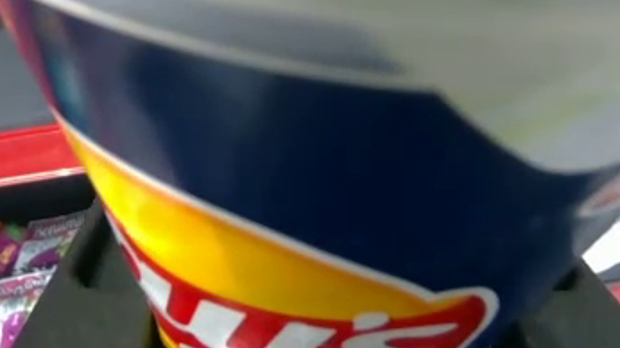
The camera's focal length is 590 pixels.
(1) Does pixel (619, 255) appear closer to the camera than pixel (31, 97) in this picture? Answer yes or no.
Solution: no
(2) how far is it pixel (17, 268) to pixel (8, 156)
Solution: roughly 446 mm
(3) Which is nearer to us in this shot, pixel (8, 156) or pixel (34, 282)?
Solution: pixel (8, 156)
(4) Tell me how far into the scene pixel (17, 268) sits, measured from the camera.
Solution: roughly 790 mm
